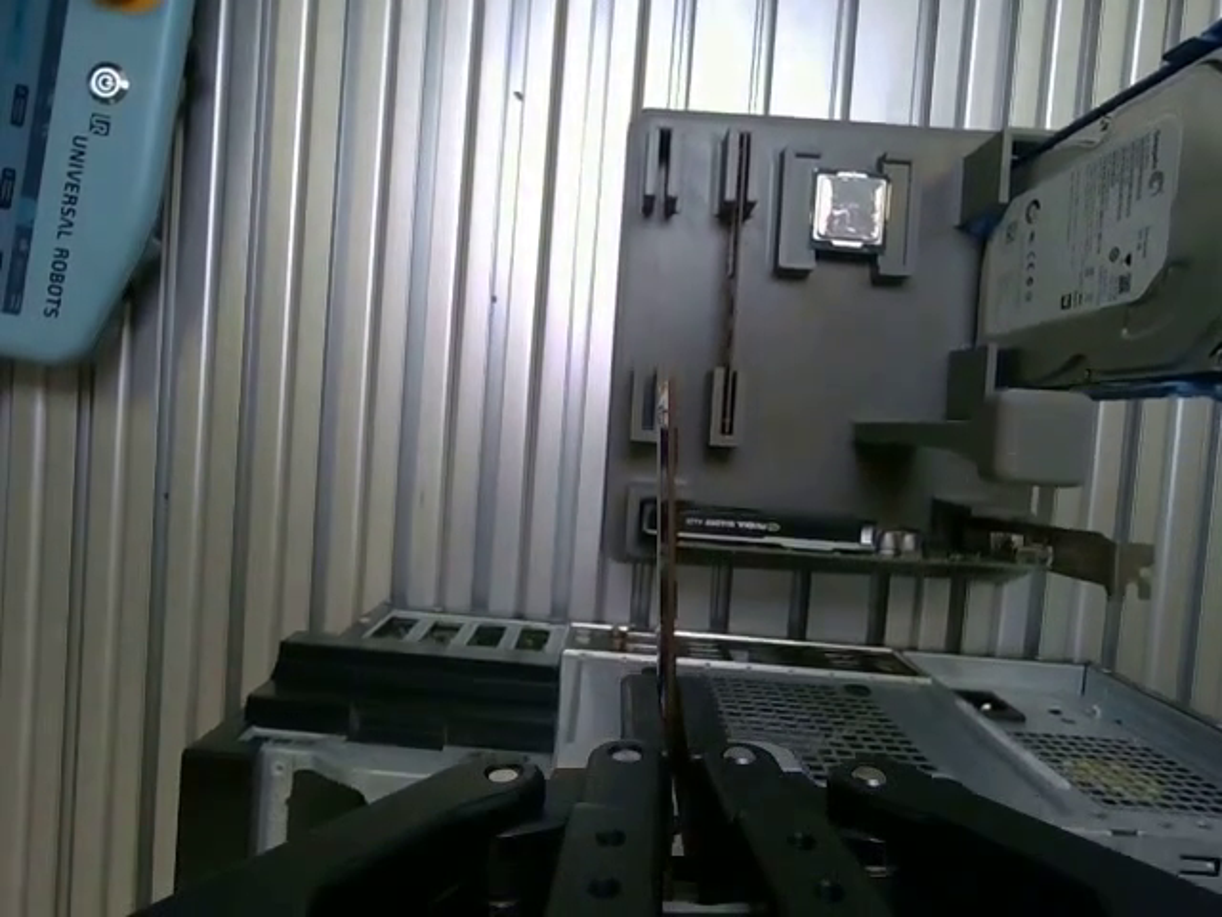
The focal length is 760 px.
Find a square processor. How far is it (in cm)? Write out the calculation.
Location: (850, 211)
Endpoints: (848, 250), (853, 170)
Size in the image = sqrt((853 - 848)**2 + (250 - 170)**2) = 80 px
Actual size ~ 3.6 cm
Distance from the camera = focal length * actual size / size in the image = 760 * 3.6 / 80 = 34.2 cm
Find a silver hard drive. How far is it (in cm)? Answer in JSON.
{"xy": [1098, 230], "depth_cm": 27.2}
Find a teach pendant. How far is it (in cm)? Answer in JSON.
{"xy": [77, 172], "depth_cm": 31.9}
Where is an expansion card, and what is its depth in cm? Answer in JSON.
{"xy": [860, 535], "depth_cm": 29.2}
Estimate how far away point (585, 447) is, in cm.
36.4
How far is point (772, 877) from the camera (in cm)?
8.3
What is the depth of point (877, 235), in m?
0.345
